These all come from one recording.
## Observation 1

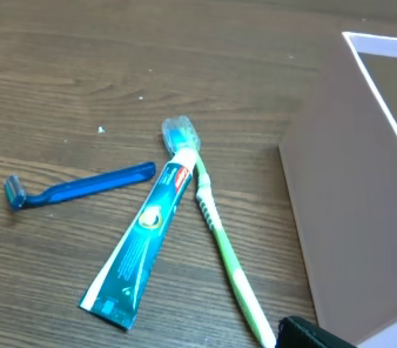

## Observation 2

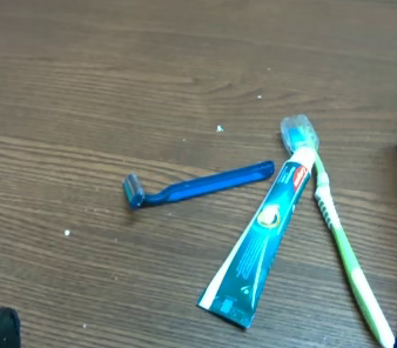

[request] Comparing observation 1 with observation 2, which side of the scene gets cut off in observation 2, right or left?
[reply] Right
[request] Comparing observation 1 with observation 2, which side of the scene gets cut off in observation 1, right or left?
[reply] Left
